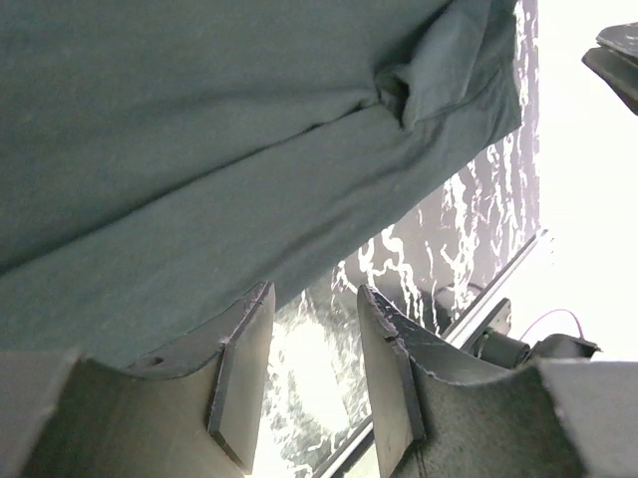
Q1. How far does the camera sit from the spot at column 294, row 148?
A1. 30.5 cm

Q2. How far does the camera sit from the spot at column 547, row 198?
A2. 70.6 cm

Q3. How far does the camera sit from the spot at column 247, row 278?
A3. 29.9 cm

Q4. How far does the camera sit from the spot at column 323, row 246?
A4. 34.5 cm

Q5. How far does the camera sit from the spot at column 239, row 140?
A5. 27.4 cm

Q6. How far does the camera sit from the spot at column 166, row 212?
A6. 24.7 cm

